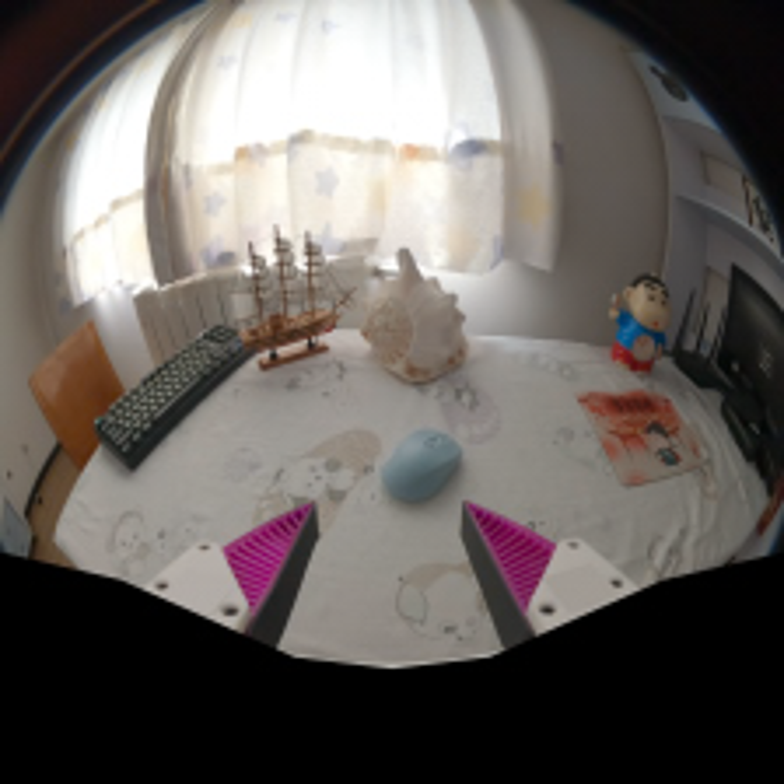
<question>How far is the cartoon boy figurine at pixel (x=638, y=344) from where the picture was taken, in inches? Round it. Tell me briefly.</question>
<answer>19 in or so.</answer>
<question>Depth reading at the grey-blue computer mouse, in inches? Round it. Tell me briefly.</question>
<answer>Looks like 12 in.</answer>
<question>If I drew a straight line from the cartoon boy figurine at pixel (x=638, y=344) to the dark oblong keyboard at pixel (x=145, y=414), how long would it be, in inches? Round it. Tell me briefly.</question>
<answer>Straight line: 35 in.</answer>
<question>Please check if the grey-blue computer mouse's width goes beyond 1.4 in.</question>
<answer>Yes.</answer>
